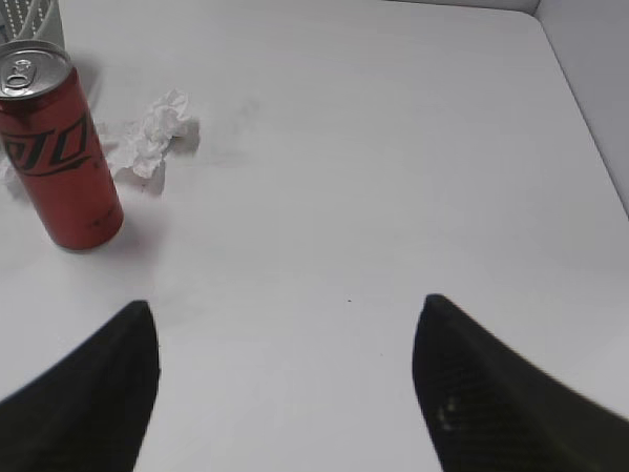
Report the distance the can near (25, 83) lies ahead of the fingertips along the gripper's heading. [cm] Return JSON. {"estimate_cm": 19.6}
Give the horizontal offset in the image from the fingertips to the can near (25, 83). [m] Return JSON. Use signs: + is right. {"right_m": -0.140}
